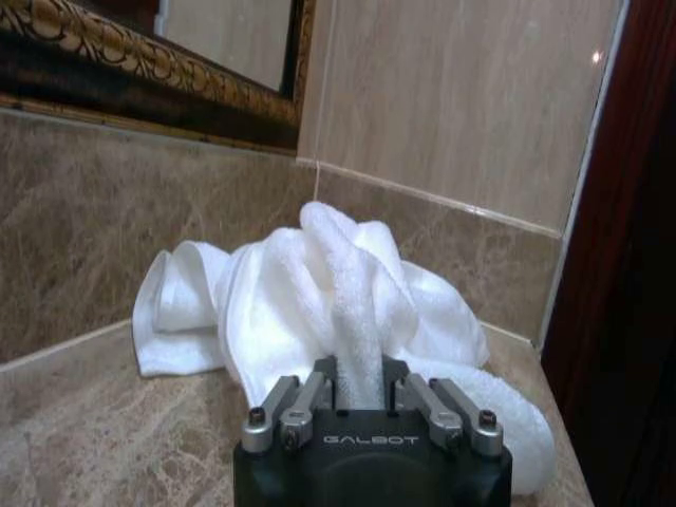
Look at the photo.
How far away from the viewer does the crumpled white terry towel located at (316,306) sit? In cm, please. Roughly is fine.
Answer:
The crumpled white terry towel located at (316,306) sits about 19 centimeters away.
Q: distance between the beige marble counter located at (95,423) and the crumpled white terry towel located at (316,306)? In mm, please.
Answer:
Estimated: 142 millimeters.
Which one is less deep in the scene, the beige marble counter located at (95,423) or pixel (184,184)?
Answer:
That's the beige marble counter located at (95,423).
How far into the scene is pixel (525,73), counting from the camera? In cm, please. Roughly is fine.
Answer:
That's 44 centimeters.
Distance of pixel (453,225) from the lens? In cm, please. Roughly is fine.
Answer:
Somewhere near 50 centimeters.
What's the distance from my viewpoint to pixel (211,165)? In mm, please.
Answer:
About 354 millimeters from the camera.
